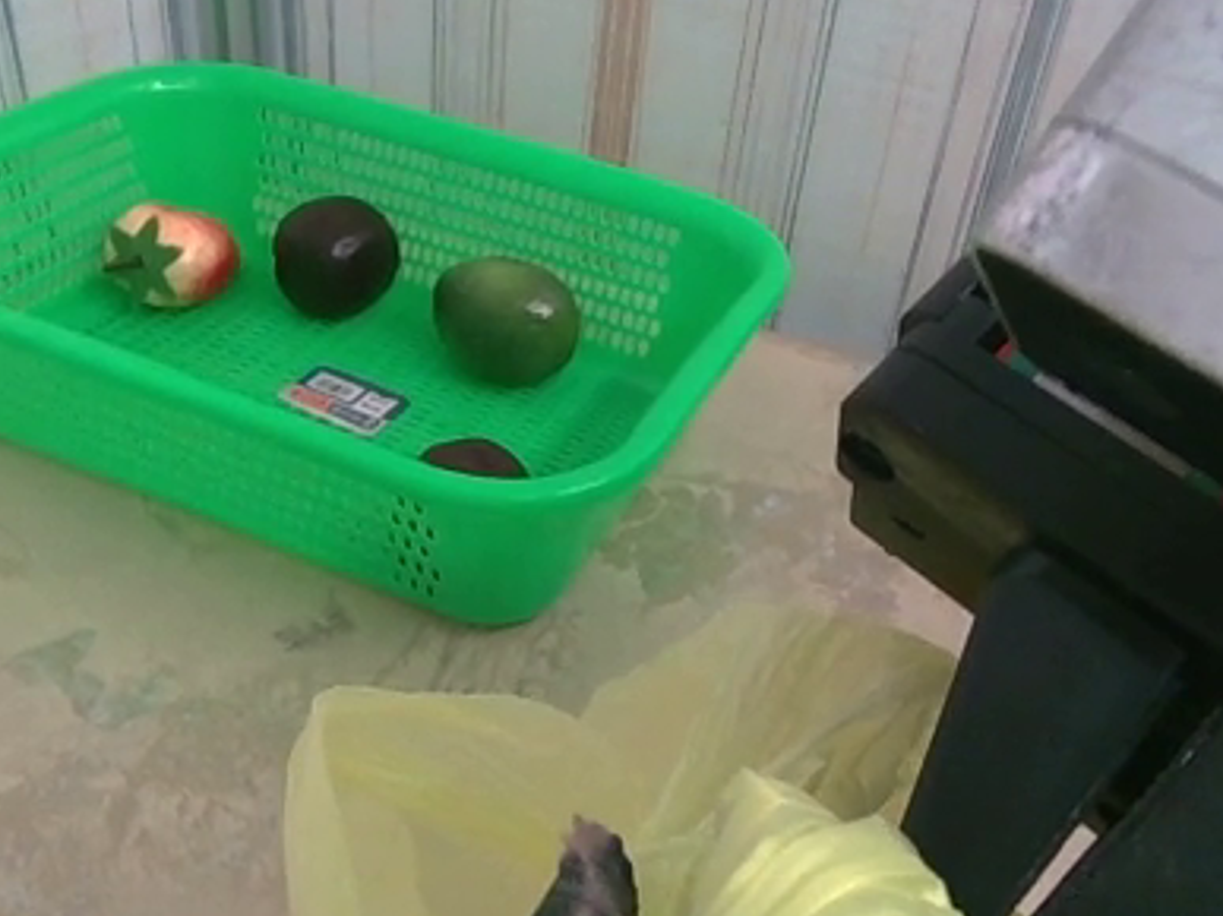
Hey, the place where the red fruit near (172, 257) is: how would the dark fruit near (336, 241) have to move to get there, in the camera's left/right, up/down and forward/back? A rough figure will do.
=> Left by 8 centimetres, then down by 1 centimetre, then back by 1 centimetre.
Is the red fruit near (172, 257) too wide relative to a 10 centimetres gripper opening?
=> No.
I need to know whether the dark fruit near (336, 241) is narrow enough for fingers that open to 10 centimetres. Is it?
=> Yes.
